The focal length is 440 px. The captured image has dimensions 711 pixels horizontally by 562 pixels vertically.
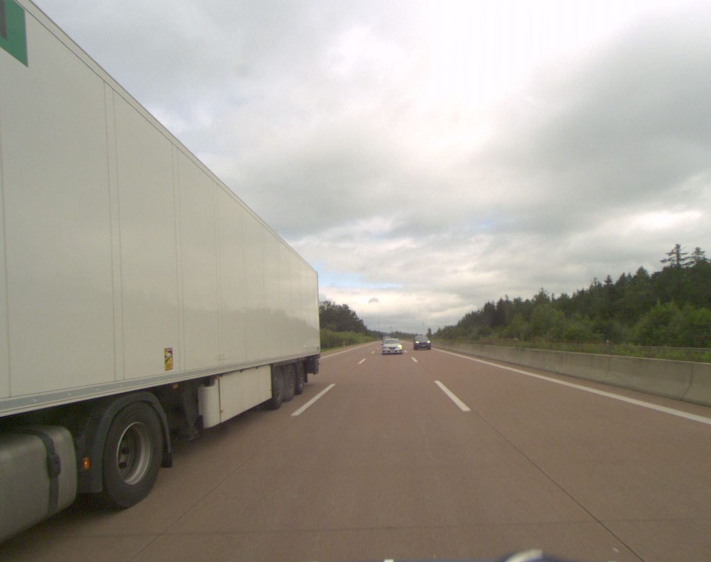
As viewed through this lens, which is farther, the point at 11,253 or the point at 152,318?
the point at 152,318

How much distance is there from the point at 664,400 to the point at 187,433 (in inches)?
381

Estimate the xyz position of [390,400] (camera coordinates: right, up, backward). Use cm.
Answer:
(94, -309, -1096)

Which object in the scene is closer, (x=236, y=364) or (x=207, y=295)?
(x=207, y=295)

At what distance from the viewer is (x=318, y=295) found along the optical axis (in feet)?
50.9

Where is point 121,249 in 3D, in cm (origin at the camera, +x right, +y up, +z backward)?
(-214, 26, -432)

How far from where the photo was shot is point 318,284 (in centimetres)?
1583

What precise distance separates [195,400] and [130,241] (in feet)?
8.36

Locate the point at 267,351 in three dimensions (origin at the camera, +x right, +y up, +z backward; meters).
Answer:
(-1.73, -1.44, -8.79)

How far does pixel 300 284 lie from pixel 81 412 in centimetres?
901

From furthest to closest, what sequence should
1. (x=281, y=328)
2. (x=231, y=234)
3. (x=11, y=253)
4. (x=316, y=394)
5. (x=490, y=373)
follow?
(x=490, y=373) → (x=316, y=394) → (x=281, y=328) → (x=231, y=234) → (x=11, y=253)

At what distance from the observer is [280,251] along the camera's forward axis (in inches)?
414

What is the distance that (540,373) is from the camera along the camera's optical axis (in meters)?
16.3

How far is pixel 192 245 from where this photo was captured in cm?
588

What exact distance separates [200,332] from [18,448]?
101 inches

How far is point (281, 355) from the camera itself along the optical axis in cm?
997

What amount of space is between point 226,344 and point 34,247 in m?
3.61

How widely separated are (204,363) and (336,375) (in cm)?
1385

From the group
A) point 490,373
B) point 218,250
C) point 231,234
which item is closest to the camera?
point 218,250

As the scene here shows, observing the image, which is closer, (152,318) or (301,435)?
(152,318)

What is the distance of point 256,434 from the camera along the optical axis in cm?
769

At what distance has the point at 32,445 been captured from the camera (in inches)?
137

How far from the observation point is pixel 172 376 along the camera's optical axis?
16.4ft
